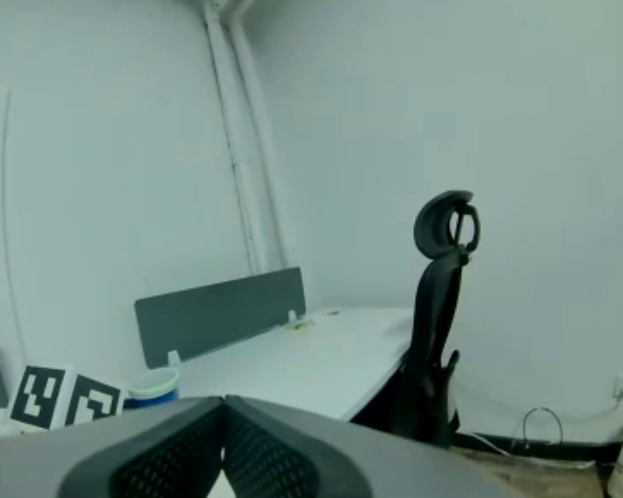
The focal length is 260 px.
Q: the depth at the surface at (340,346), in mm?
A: 825
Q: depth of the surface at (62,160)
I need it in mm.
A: 610
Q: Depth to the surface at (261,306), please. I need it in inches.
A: 41.9
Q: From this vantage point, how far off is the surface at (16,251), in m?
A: 0.454
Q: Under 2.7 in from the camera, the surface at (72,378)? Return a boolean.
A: False
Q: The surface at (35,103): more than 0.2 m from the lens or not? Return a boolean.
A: True
